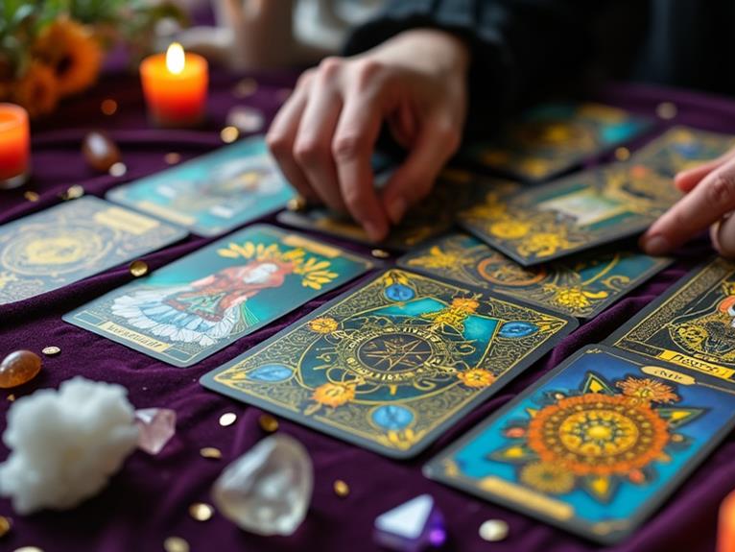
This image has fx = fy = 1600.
### Say which is nearer to the lens: the clear quartz crystal @ (267, 487) or the lit candle @ (175, 86).
the clear quartz crystal

### Can you tell how much farther the camera is from pixel (284, 4) than from pixel (149, 261)?
approx. 9.7 inches

### Tell me how far it is between the clear quartz crystal @ (267, 487) and the lit candle @ (175, 86).
approx. 14.5 inches

### How far does the camera sit from pixel (139, 355)?
approx. 24.7 inches

### At what distance from the camera does pixel (281, 275) appear?
approx. 27.0 inches

